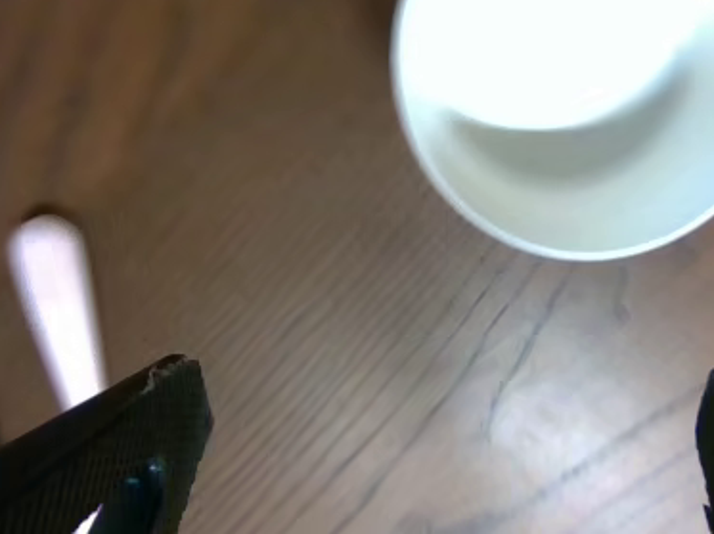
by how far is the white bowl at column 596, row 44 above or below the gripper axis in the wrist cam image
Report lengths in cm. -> Jog 2.6 centimeters up.
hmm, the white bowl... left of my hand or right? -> Right, judging by the image.
